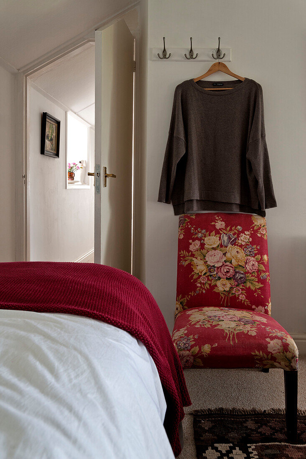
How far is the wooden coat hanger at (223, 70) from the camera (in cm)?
201.8
